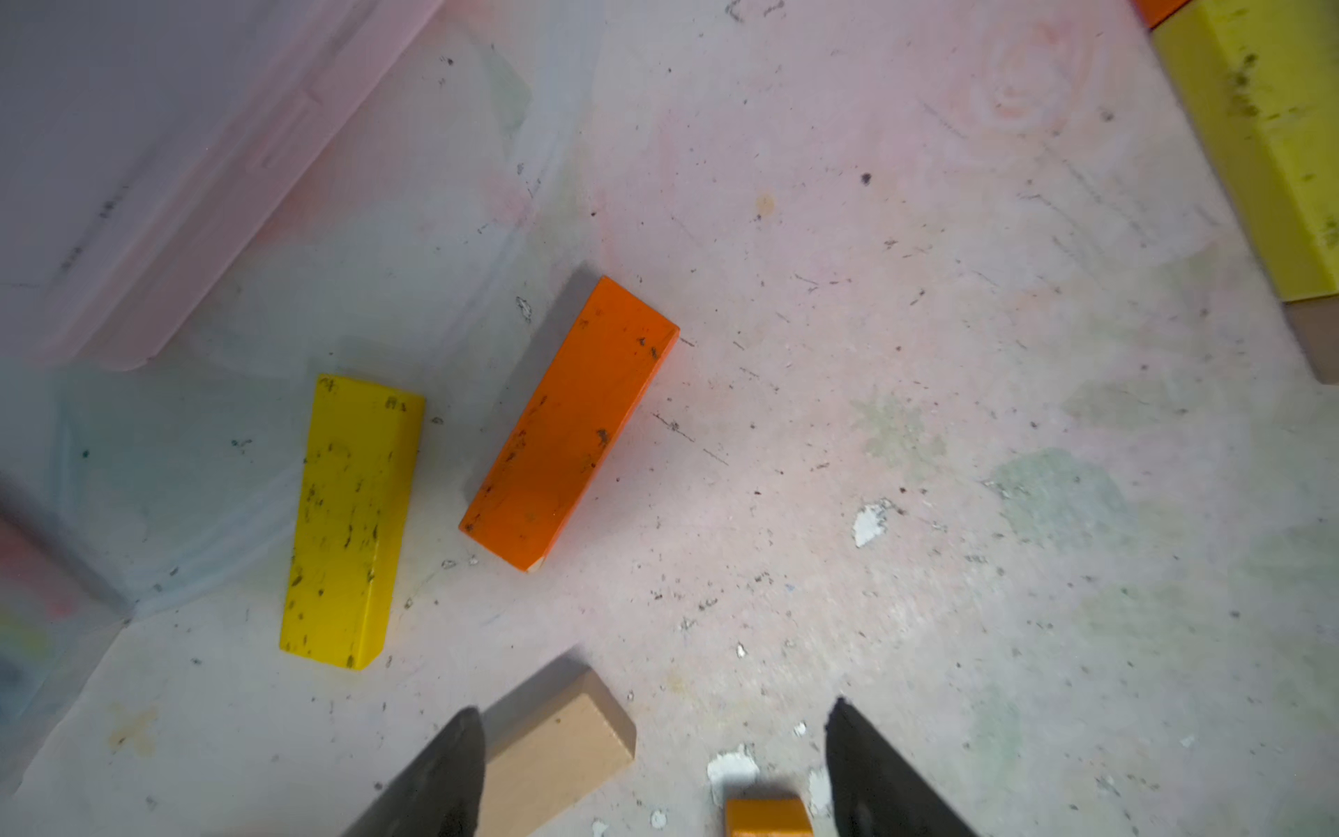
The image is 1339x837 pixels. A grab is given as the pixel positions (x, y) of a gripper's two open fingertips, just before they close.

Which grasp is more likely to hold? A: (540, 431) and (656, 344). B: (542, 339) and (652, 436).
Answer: B

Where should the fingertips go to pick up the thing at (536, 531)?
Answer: [[507, 384], [638, 473]]

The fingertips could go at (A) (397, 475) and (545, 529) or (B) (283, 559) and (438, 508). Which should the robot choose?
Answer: B

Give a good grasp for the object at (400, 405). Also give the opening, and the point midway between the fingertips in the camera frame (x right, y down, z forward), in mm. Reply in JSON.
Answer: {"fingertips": [[288, 499], [434, 537]], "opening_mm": 52, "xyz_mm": [-102, 23, 162]}

